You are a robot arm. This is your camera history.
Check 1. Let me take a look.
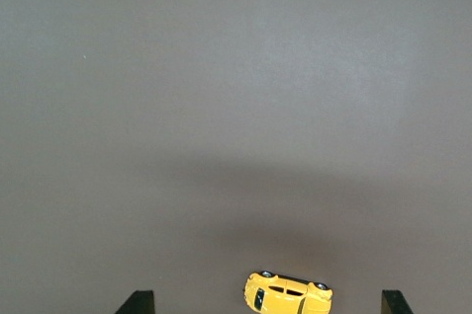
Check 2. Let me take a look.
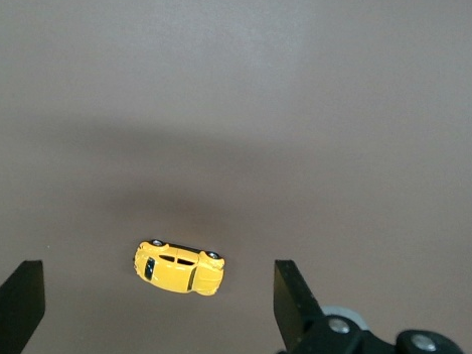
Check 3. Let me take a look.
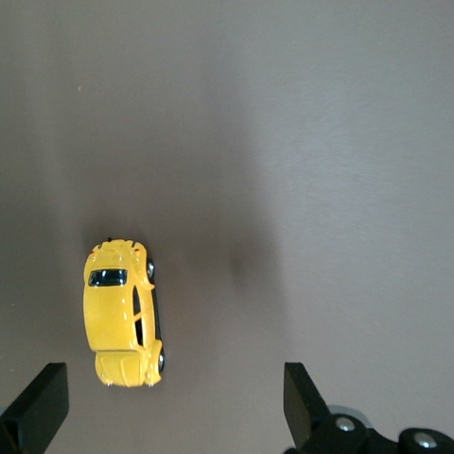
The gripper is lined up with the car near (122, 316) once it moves 3.9 centimetres left and 0.3 centimetres up.
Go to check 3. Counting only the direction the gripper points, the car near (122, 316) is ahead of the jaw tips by 6.7 centimetres.
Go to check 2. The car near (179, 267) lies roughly 29.1 centimetres from the fingertips.
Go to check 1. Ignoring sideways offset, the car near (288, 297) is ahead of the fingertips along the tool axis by 26.5 centimetres.
